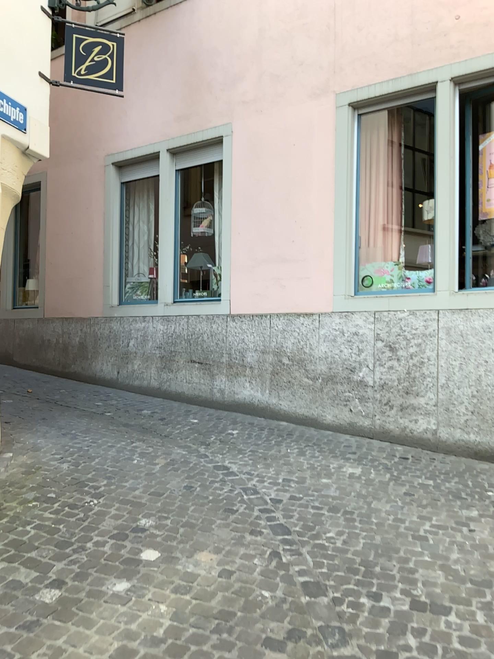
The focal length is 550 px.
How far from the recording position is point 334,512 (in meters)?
3.48

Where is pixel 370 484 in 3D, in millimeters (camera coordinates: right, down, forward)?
(896, 1143, 4035)

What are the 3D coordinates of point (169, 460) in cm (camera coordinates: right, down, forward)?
(-61, 105, 434)

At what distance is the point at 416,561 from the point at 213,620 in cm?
115

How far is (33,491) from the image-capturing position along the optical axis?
11.7 ft

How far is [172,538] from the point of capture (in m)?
3.02

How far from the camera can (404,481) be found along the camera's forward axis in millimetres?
4102

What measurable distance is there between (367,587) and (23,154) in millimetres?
3896

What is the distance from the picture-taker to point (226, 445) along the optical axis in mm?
4879

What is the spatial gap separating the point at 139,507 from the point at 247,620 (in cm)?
130

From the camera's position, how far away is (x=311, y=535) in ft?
10.3

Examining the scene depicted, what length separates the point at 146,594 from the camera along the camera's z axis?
2447 millimetres

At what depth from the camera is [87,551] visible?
2828 mm

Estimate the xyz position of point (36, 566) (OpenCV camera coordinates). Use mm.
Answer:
(-1026, 1154, 2668)

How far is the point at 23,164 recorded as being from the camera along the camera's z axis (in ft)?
14.2
